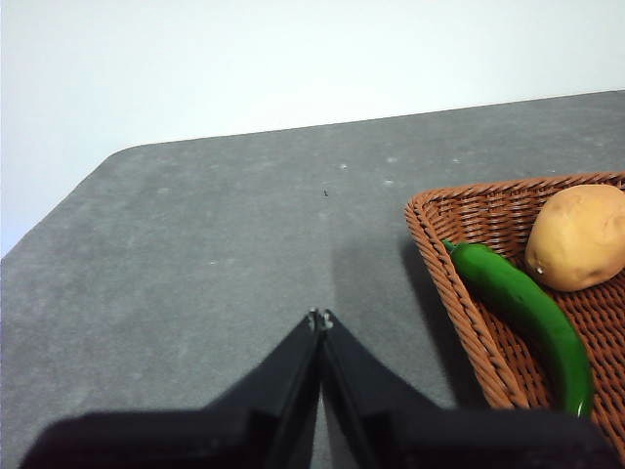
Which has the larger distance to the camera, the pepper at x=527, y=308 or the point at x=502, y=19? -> That would be the point at x=502, y=19.
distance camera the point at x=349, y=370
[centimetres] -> Its depth is about 9.2 cm.
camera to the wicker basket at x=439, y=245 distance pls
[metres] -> Looks like 0.292 m.
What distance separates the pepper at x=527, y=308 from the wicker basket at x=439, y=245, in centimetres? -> Close to 6.4 cm.
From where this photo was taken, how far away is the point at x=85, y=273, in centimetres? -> 41.9 cm, roughly.
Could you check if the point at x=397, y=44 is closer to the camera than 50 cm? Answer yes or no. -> no
